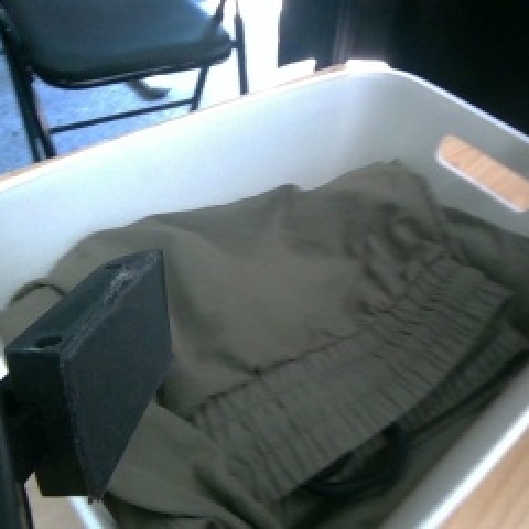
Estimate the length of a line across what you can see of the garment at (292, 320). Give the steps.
Physical size ≈ 16.0 cm
Edges: (223, 206), (375, 457)
Size in the image = √((375 − 223)² + (457 − 206)²) = 293 px
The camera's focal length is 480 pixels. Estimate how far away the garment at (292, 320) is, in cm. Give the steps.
Distance from the camera = focal length × physical size / size in the image = 480 × 16.0 / 293 = 26.2 cm
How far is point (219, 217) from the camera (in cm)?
27.8
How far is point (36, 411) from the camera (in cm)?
6.4
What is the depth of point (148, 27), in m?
0.902
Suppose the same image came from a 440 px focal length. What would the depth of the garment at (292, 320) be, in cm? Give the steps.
Distance from the camera = focal length × physical size / size in the image = 440 × 16.0 / 293 = 24.0 cm
